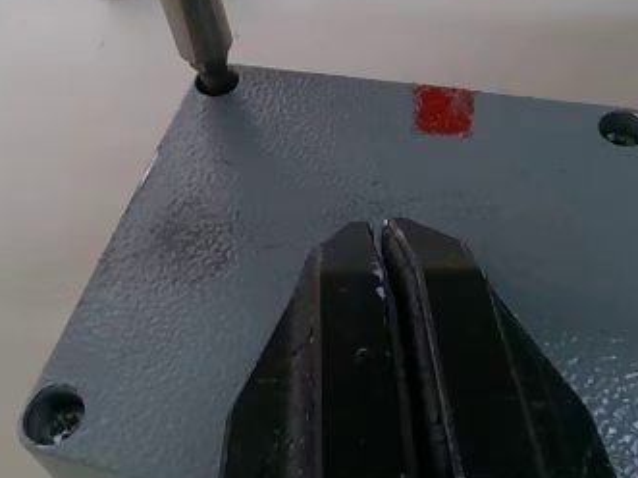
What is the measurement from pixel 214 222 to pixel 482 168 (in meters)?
0.042

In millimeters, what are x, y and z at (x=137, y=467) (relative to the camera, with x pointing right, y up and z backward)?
(-22, -28, -96)

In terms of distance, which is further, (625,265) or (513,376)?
(625,265)

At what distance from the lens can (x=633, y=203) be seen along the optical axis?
113 mm

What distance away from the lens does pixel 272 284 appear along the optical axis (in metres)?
0.109

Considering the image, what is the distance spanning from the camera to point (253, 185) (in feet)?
0.391

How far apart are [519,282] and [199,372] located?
0.045 meters

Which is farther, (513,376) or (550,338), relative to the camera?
(550,338)

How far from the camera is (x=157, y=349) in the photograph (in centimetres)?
10.5

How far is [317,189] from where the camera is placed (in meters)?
0.118

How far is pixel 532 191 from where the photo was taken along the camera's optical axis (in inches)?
4.53

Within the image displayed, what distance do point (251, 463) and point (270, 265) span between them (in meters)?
0.051

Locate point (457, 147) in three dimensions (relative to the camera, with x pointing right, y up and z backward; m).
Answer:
(0.022, 0.015, -0.121)

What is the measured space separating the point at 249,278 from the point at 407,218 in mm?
25

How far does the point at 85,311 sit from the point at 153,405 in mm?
19

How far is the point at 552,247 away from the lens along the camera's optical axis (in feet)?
0.360

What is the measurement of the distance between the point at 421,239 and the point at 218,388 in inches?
1.27

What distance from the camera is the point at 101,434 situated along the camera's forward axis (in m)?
0.099

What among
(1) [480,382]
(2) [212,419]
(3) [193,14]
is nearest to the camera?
(1) [480,382]

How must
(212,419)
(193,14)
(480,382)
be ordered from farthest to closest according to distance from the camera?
(193,14) → (212,419) → (480,382)

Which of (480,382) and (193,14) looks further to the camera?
(193,14)

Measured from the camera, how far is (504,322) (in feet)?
0.250

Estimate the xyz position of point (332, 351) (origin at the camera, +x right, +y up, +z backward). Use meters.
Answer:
(0.001, -0.010, -0.069)
